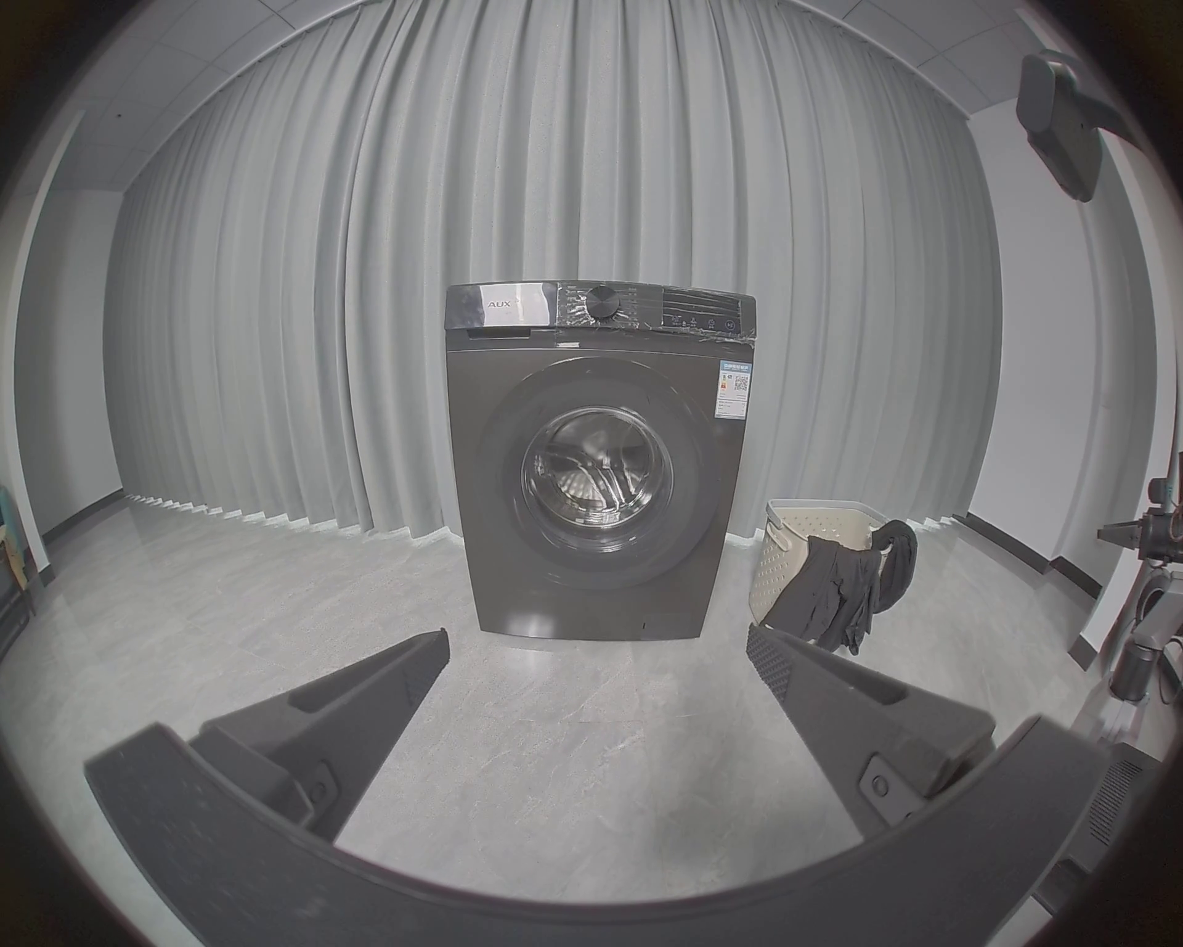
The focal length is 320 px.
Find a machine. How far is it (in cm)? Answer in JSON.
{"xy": [597, 402], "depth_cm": 57.5}
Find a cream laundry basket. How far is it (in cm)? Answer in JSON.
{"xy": [840, 521], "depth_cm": 85.8}
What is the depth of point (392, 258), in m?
0.893
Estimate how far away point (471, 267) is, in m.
0.968
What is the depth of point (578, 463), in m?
0.630
